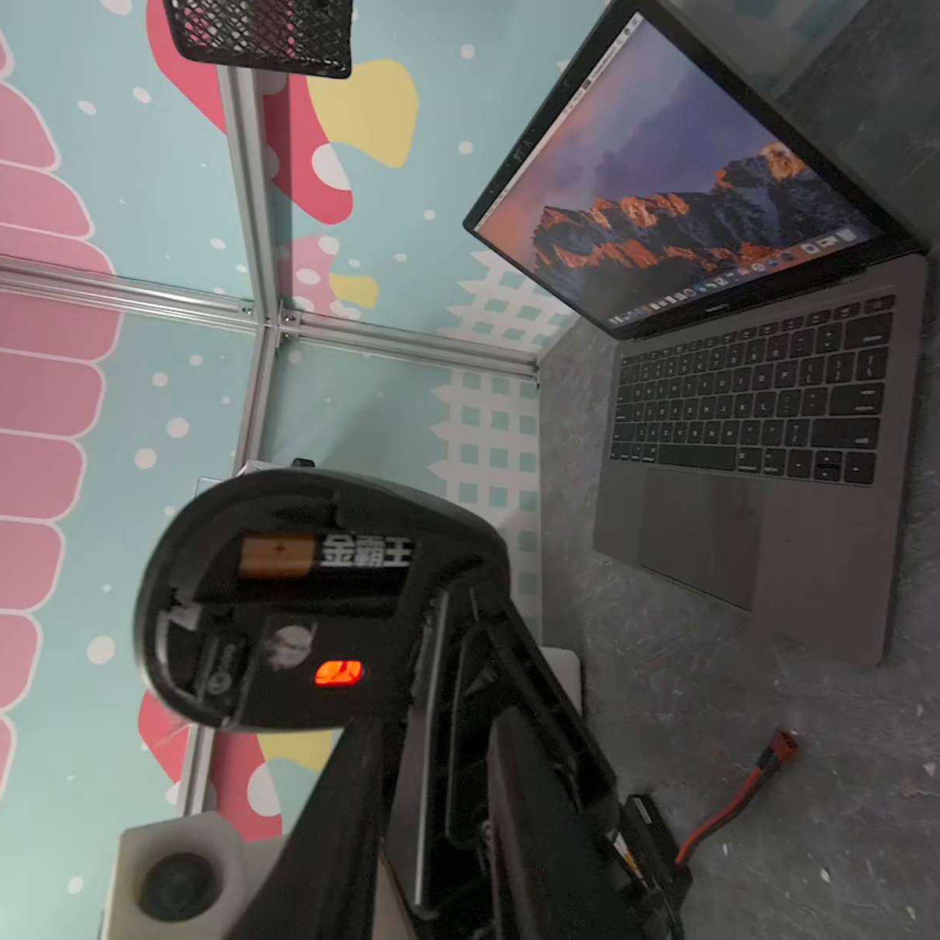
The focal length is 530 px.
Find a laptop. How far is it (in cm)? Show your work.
Location: (664, 204)
Edges: (503, 161), (898, 522)
Size in pixels = √((898 - 503)² + (522 - 161)²) = 535 px
Physical size ≈ 34.2 cm
Distance from the camera = focal length · physical size / size in pixels = 530 · 34.2 / 535 = 33.9 cm
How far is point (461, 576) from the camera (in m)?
0.14
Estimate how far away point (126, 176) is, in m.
0.58
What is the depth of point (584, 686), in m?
0.58
